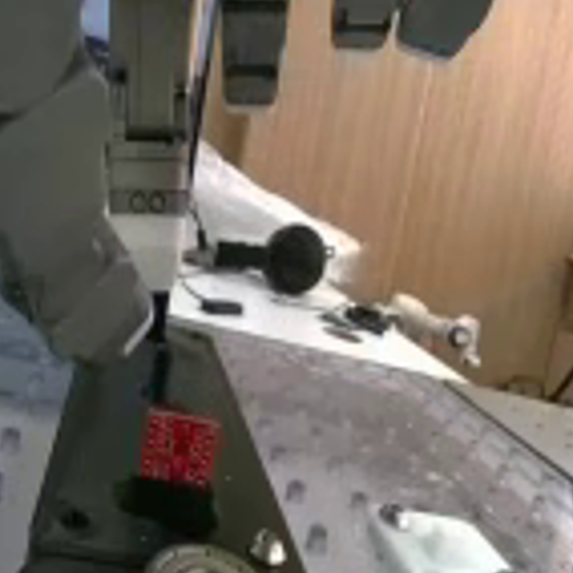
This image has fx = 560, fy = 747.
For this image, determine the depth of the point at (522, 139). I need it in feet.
10 feet
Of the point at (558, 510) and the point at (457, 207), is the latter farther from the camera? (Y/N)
Y
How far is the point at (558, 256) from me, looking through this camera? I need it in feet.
10 feet
